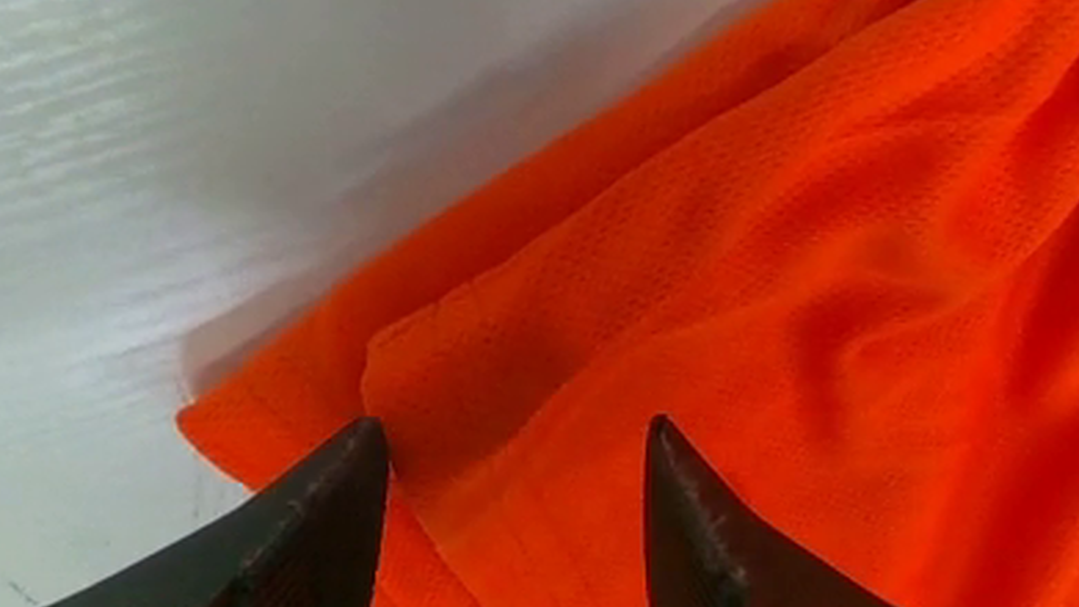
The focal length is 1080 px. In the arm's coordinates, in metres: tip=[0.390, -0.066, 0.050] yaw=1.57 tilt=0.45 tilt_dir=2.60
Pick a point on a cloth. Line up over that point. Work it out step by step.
Cloth: at (1014, 252)
Spot straight below the gripper: (471, 340)
Offset right in the picture ≈ 0.087 m
Offset up in the picture ≈ 0.012 m
Picture right, in the arm's axes = (cos(yaw), sin(yaw)) = (cos(1.57), sin(1.57)) = (0.001, 1.000)
Picture up, in the arm's axes = (-sin(yaw), cos(yaw)) = (-1.000, 0.001)
Move = offset right × picture right + offset up × picture up = 0.087 × (0.001, 1.000) + 0.012 × (-1.000, 0.001) = (-0.012, 0.087) m
Goal = tip + move = (0.390, -0.066) + (-0.012, 0.087) = (0.378, 0.021) m
Distance to move = √((-0.012)² + 0.087²) = 0.088 m
Already lined up (within 0.02 m)? 0.088 ≥ 0.02, so no
